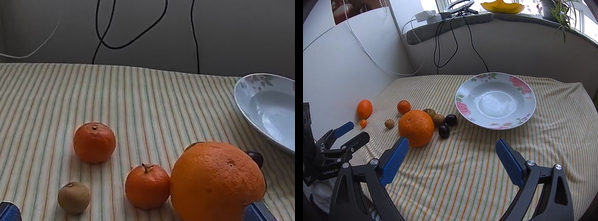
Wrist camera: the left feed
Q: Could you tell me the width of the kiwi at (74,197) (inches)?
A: 1.0 in wide.
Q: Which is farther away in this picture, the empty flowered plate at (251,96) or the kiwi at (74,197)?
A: My answer is the empty flowered plate.
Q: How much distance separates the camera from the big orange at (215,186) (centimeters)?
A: 17.5 cm or so.
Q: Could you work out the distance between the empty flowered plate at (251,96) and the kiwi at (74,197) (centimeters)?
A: Around 25.8 cm, point to point.
